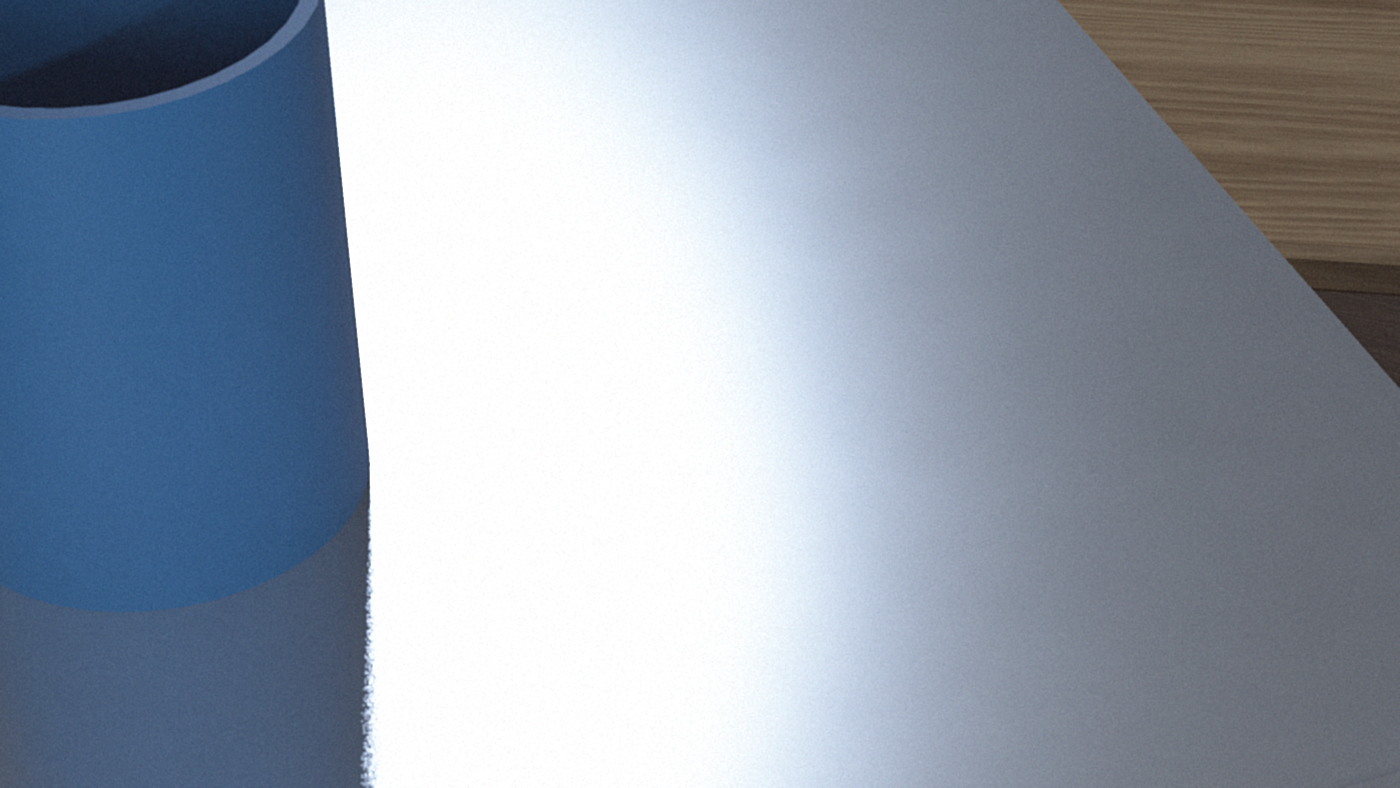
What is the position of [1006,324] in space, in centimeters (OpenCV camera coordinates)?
(5.6, -1.3, 63.9)

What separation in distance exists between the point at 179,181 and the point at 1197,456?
0.185 meters

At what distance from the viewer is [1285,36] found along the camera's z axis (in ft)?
6.636

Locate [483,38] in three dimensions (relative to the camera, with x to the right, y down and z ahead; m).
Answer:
(-0.045, -0.073, 0.725)

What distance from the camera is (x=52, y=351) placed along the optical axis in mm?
548

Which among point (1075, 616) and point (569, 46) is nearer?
point (1075, 616)

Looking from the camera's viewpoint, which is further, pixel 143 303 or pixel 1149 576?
pixel 1149 576

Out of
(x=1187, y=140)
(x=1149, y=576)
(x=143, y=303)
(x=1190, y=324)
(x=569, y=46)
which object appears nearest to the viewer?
(x=143, y=303)

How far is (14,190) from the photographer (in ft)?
1.741

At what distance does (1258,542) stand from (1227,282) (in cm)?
7.6

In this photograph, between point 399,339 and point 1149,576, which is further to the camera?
point 399,339

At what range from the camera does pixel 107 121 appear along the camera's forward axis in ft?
1.717

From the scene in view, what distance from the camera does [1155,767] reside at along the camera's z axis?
0.544 m

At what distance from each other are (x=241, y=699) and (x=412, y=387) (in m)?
0.086

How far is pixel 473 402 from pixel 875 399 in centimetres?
7.1

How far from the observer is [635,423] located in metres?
0.618

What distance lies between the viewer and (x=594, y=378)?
62.9cm

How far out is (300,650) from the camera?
571 millimetres

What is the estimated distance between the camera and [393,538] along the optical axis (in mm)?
593

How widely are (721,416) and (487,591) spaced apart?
6.1 cm

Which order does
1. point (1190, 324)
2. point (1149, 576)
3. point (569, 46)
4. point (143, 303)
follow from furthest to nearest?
point (569, 46) → point (1190, 324) → point (1149, 576) → point (143, 303)

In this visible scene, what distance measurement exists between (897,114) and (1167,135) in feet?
0.175

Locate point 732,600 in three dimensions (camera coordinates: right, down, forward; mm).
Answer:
(5, 34, 578)
